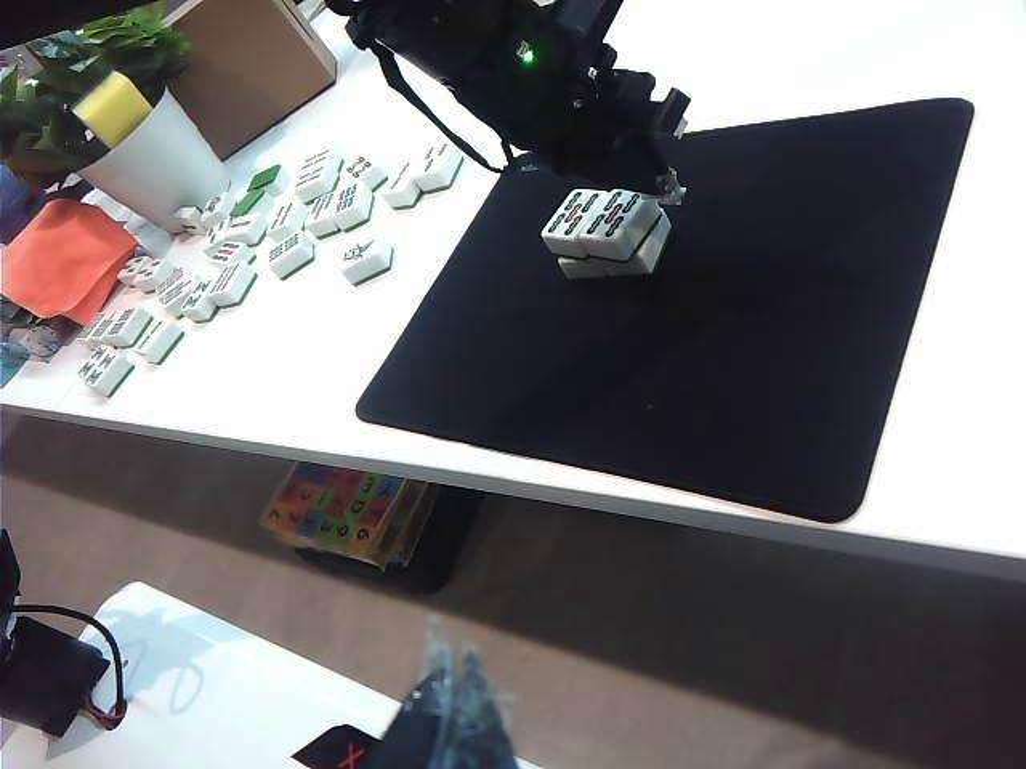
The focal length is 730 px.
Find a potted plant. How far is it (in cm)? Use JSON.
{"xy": [165, 167], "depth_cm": 93.7}
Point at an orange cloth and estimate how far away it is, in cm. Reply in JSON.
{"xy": [61, 263], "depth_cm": 95.1}
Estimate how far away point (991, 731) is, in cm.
92.3
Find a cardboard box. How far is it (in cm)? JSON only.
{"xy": [262, 63], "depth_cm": 101.0}
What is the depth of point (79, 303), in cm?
95.4
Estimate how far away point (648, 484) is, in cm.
39.0
